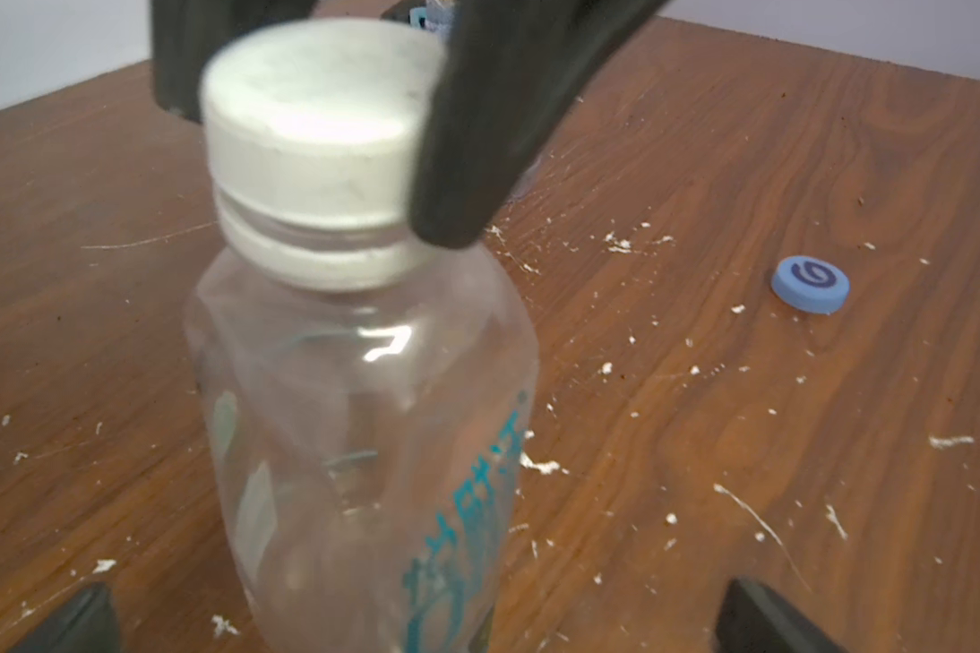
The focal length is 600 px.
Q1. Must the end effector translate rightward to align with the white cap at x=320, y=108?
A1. No.

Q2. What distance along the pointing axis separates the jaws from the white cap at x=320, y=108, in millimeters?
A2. 17 millimeters.

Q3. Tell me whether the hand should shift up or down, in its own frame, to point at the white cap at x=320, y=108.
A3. Up.

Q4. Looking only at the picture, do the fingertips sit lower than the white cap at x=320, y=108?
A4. Yes.

